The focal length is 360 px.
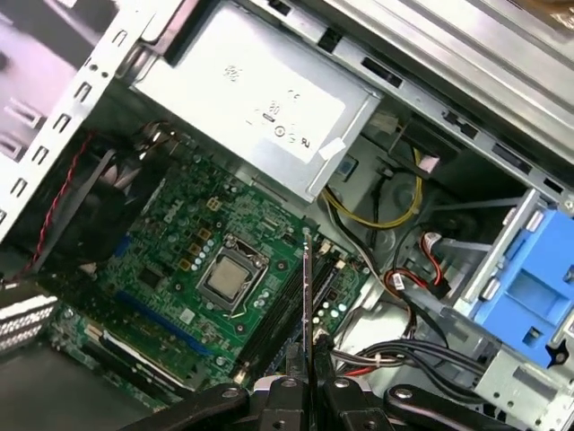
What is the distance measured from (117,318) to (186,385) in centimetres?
8.5

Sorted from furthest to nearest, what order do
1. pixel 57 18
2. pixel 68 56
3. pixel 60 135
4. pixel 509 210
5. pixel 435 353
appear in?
pixel 68 56, pixel 57 18, pixel 435 353, pixel 509 210, pixel 60 135

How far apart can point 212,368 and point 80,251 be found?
0.178 metres

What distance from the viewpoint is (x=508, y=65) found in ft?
0.639

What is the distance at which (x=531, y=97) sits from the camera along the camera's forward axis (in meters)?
0.196

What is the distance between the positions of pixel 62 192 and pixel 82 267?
151 millimetres

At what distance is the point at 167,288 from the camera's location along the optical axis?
35.8 cm

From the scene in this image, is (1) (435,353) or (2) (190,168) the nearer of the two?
(1) (435,353)

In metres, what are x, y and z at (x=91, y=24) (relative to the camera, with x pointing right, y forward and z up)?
(-0.195, 0.351, 0.196)

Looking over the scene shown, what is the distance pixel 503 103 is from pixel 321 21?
113mm

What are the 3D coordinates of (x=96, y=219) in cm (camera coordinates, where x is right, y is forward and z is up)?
(-13.5, 25.2, 0.1)

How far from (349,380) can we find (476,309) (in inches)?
5.42

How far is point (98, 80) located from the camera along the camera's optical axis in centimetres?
20.4

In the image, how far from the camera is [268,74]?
0.216 meters

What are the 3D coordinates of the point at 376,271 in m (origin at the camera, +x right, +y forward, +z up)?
(0.088, 0.347, -0.050)

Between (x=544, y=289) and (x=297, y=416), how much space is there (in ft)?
0.634

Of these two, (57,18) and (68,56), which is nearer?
(57,18)

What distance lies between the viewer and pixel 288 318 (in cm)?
35.2

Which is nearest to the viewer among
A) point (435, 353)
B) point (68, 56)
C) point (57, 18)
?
point (435, 353)

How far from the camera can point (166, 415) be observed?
90 millimetres

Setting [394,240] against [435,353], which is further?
[394,240]

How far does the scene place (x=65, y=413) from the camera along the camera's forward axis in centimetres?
29.7

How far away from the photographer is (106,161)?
21.5 centimetres
